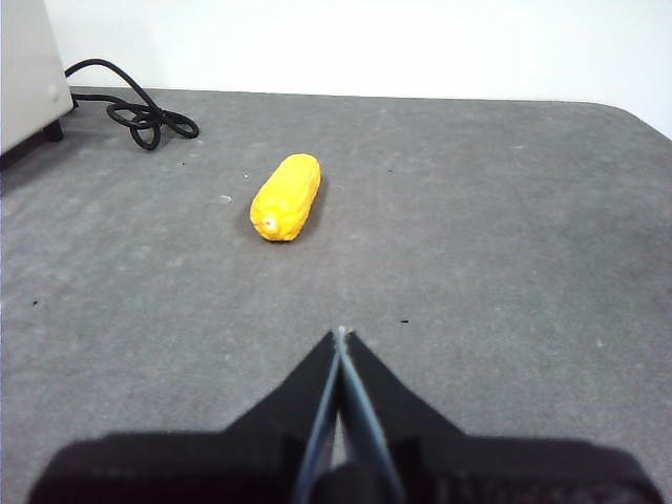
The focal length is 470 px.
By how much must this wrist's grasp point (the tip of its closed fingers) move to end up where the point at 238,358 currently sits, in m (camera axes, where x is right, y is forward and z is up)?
(-0.063, 0.151, -0.039)

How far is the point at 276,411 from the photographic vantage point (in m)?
0.085

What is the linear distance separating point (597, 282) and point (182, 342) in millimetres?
303

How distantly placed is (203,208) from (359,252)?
157 mm

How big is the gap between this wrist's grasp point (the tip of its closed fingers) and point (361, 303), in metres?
0.197

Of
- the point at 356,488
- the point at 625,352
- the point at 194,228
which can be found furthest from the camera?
the point at 194,228

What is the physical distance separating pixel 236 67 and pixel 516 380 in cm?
63.5

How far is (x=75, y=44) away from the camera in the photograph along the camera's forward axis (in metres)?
0.713

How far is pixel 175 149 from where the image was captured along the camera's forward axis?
55.1 cm

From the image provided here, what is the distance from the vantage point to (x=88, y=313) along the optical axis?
31.2 centimetres

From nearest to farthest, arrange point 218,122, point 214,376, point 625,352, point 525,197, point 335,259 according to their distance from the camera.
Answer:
point 214,376
point 625,352
point 335,259
point 525,197
point 218,122

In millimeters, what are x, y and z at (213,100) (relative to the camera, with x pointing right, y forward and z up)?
(-196, 713, 226)

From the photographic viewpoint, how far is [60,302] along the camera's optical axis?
32.0 cm

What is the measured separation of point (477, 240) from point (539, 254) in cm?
5.0

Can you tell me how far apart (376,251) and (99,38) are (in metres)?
0.596

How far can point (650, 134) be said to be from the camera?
647 millimetres

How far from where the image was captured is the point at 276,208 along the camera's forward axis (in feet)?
1.224

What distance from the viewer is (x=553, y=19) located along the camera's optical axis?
2.241ft

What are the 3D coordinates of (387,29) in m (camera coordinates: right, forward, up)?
(0.064, 0.695, 0.323)

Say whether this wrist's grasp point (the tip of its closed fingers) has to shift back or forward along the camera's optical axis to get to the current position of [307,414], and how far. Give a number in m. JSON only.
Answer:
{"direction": "back", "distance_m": 0.049}

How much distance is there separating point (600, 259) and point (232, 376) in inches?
11.94

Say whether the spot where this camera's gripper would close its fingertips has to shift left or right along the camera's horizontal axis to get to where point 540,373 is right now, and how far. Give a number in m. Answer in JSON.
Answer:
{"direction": "right", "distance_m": 0.117}

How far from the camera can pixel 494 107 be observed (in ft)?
2.411

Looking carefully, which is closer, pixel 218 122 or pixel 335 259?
pixel 335 259

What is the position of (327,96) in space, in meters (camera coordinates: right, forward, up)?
(-0.028, 0.753, 0.245)

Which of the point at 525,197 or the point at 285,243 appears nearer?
the point at 285,243
